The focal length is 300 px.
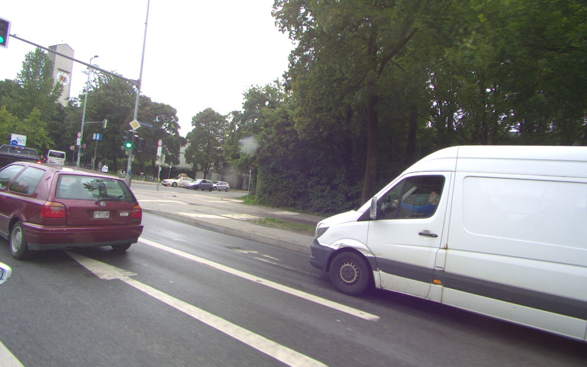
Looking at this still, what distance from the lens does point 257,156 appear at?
63.6 ft

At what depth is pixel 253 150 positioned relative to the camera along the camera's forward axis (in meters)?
19.8

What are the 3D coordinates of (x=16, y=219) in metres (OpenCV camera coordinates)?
(-4.04, 0.38, 4.38)

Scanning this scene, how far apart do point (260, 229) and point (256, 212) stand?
19.7 ft

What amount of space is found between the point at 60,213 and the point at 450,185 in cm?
640

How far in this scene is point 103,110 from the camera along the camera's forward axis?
160 ft

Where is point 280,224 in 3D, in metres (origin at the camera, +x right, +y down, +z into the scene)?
(-0.63, 1.35, 13.07)

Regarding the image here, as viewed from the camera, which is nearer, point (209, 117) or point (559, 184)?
point (559, 184)

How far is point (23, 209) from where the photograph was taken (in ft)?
14.5

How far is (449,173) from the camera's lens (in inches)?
175

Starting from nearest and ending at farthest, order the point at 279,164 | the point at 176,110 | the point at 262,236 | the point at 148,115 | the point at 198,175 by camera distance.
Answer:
the point at 262,236
the point at 279,164
the point at 148,115
the point at 176,110
the point at 198,175

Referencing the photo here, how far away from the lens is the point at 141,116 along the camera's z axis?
147 ft

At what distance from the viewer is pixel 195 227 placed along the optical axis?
9.68 metres

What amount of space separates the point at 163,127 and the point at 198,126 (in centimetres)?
708

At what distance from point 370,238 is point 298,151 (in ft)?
49.7

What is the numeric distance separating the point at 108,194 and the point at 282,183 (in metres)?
13.5

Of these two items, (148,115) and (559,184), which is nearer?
(559,184)

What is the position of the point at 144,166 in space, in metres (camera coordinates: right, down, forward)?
(-28.66, -4.69, 57.57)

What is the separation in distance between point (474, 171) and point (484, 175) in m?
0.14

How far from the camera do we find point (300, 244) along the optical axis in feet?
27.2

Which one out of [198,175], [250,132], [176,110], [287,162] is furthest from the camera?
[198,175]

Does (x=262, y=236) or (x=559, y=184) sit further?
(x=262, y=236)

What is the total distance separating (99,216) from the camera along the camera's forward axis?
4.37 metres
